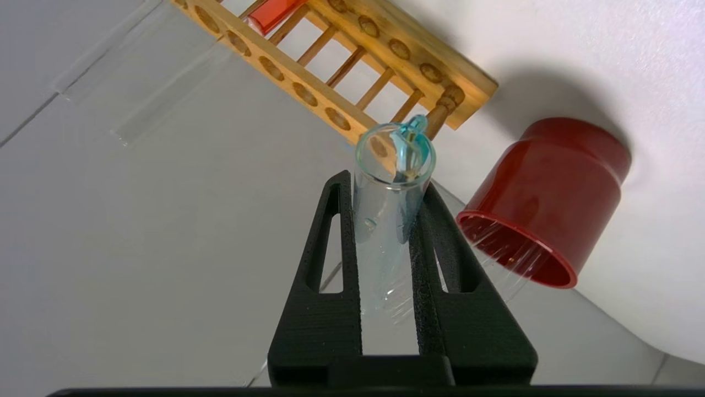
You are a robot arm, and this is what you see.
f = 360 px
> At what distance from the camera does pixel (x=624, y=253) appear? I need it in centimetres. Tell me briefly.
From the lens, pixel (x=624, y=253) is about 32.8 cm away.
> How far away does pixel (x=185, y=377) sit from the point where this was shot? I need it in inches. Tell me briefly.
Seen from the camera, pixel (x=185, y=377) lies at a depth of 15.5 in.
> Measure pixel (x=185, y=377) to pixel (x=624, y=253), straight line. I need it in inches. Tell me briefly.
The distance from pixel (x=185, y=377) to pixel (x=624, y=253) is 18.4 in.
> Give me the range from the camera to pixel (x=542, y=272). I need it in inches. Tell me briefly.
From the viewpoint of this photo, pixel (x=542, y=272) is 9.9 in away.
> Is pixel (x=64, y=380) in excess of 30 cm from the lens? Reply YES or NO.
YES.
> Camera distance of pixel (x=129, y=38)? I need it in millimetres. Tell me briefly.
Pixel (x=129, y=38) has a depth from the camera of 451 mm.
